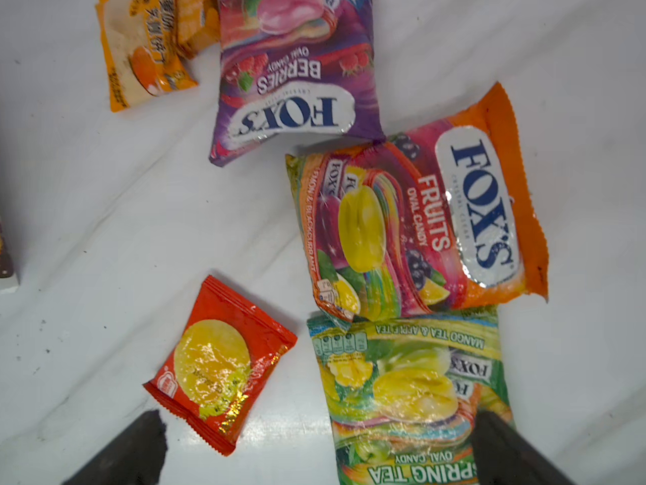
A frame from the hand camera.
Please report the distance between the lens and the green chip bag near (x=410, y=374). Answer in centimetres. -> approximately 22.3 cm
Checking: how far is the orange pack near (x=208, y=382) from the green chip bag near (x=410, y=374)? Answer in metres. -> approximately 0.148 m
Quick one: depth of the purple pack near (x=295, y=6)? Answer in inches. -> approximately 9.4 in
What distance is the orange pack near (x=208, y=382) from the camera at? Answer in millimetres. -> approximately 256 mm
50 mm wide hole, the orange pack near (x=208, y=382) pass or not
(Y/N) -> N
